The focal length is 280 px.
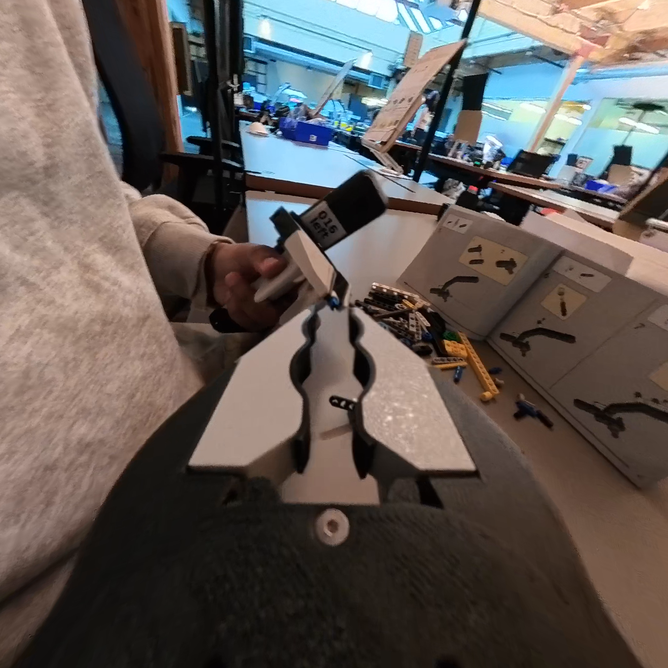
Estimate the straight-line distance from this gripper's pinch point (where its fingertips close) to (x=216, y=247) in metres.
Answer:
0.17

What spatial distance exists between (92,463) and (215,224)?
0.93 m

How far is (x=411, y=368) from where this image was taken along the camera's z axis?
0.304ft

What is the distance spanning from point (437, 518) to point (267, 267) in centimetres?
18.4

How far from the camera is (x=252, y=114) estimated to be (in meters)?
3.12

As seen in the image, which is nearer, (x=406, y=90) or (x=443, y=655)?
(x=443, y=655)

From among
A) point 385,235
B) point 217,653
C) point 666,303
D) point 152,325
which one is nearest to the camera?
point 217,653

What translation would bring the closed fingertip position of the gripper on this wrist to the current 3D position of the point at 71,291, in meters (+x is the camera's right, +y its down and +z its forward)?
(-0.147, -0.010, 0.004)

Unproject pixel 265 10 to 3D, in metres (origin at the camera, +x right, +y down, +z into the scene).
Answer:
(-1.078, -5.123, 4.440)

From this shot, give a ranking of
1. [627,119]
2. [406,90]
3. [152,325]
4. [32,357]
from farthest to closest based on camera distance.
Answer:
1. [627,119]
2. [406,90]
3. [152,325]
4. [32,357]

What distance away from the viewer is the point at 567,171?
4941mm

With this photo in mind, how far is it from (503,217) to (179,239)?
2837 millimetres

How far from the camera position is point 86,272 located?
0.17 meters

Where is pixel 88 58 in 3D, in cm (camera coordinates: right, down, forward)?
(-17.1, -19.1, 19.5)

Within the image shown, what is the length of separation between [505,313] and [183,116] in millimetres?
4211

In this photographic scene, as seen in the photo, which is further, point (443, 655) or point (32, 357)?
point (32, 357)

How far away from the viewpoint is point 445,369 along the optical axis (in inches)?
11.75

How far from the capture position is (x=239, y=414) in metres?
0.08

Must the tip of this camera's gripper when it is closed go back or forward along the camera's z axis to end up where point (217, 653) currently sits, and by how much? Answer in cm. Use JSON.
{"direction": "back", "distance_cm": 11.5}

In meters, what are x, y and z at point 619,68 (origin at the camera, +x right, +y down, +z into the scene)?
(4.988, -4.630, 4.891)

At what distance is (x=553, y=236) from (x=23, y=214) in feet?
1.45

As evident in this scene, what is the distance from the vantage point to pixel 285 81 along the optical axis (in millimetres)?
4909

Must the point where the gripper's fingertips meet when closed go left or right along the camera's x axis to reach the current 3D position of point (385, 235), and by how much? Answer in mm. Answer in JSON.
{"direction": "right", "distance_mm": 117}

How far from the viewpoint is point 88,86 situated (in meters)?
0.20

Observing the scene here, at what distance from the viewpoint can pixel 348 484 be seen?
0.608 ft

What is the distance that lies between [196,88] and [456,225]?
3792 millimetres

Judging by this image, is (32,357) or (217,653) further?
(32,357)
